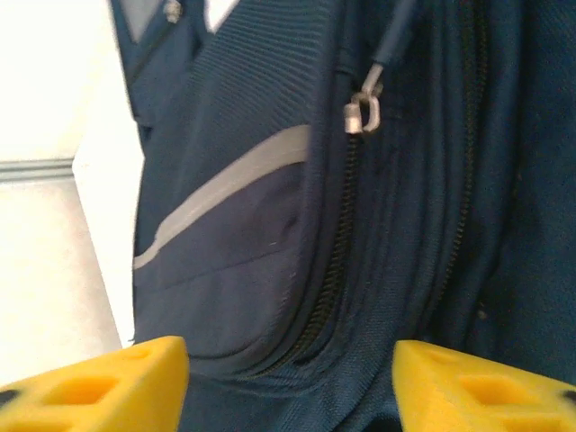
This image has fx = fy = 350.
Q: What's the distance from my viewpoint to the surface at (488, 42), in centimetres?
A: 9 cm
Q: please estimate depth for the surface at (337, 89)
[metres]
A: 0.09 m
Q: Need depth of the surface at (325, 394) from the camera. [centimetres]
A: 11 cm
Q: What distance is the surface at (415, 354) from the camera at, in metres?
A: 0.08 m
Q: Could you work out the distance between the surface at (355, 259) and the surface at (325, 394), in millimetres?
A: 44 mm
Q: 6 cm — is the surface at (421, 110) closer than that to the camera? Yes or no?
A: no
